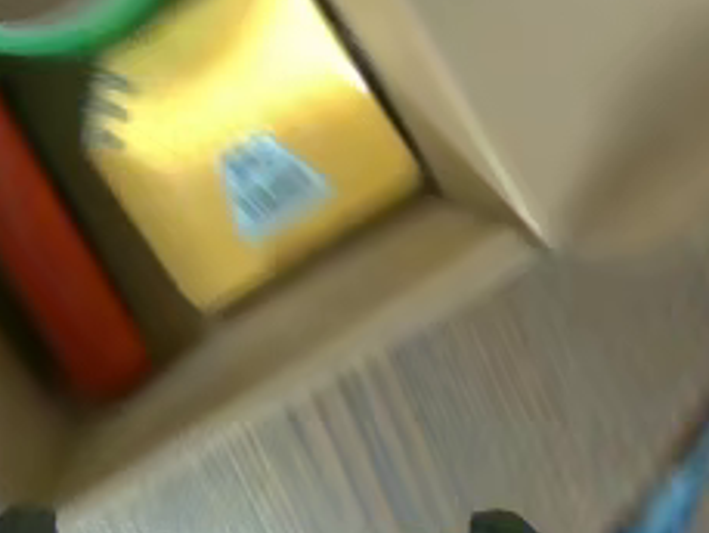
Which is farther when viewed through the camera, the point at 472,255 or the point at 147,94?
the point at 147,94

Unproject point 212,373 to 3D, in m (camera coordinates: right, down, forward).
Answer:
(-0.037, 0.027, 0.261)

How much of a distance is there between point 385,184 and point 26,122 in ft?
0.361

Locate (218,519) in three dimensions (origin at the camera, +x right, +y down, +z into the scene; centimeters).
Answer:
(-4.5, 8.1, 32.9)

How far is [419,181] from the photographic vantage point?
0.987 ft

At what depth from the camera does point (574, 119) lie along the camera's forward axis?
0.221 metres

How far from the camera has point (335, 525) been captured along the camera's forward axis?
333mm

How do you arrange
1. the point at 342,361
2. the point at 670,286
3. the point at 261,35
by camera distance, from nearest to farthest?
the point at 342,361 < the point at 261,35 < the point at 670,286

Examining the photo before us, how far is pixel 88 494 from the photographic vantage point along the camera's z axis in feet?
0.722

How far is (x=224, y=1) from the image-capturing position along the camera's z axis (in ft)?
0.920

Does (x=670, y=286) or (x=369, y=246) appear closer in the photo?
(x=369, y=246)

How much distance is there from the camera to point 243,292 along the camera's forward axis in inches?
12.17

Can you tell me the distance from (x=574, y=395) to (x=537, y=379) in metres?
0.013

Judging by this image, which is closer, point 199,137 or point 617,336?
point 199,137

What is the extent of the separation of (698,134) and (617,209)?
2.4 centimetres

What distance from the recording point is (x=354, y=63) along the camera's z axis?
11.33 inches

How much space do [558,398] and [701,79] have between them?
0.135 metres

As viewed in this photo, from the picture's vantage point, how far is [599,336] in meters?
0.331

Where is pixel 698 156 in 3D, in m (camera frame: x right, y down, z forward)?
(0.073, -0.024, 0.220)

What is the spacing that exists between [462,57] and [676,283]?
0.487ft

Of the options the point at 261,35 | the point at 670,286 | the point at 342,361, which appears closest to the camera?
the point at 342,361

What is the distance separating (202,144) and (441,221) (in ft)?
0.241

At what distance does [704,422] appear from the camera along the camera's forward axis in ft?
1.111
